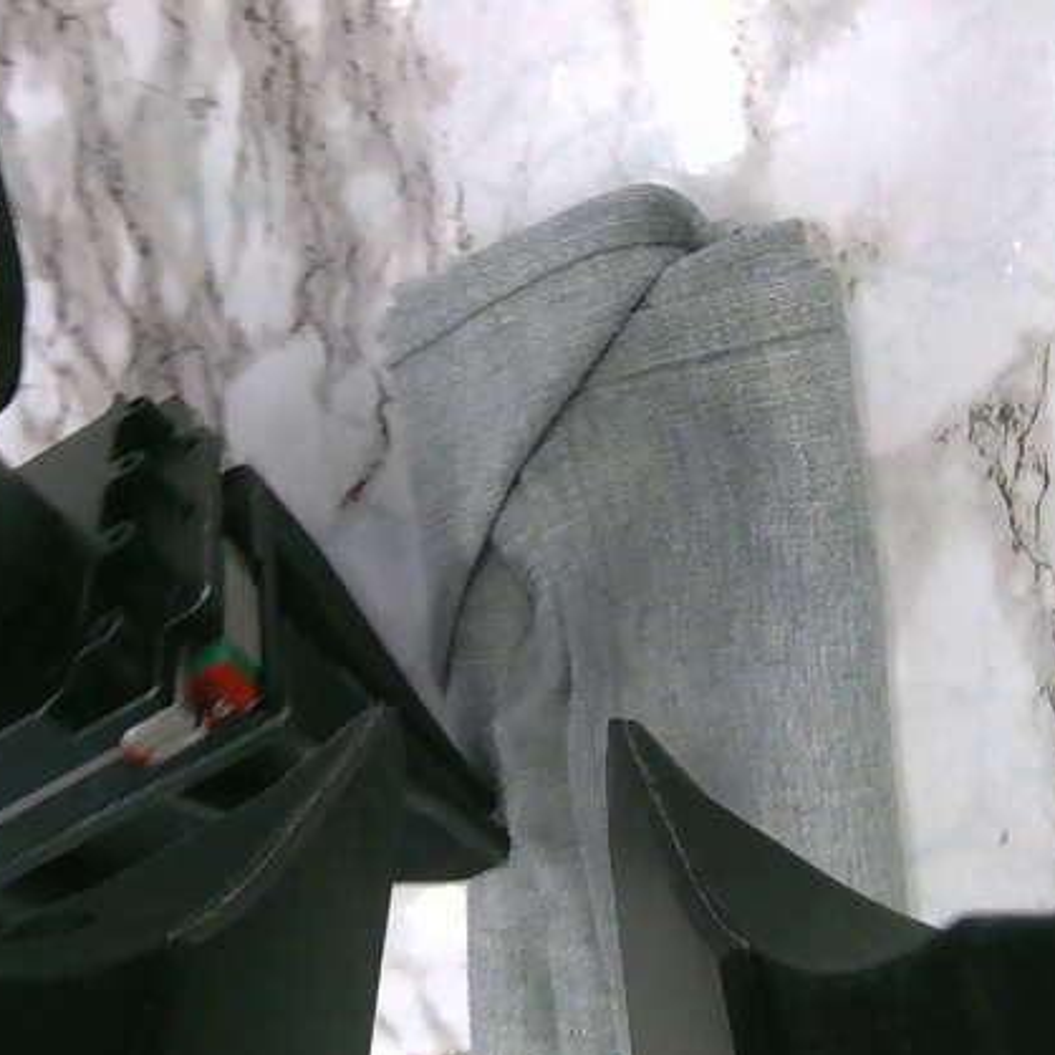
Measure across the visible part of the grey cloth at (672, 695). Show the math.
True span ≈ 8.2 cm
Endpoints: (454, 718), (884, 673)
Span in pixels = √((884 − 454)² + (718 − 673)²) = 432 px
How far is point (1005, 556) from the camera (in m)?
0.178
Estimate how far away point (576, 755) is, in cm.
19.1
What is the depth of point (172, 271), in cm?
22.4
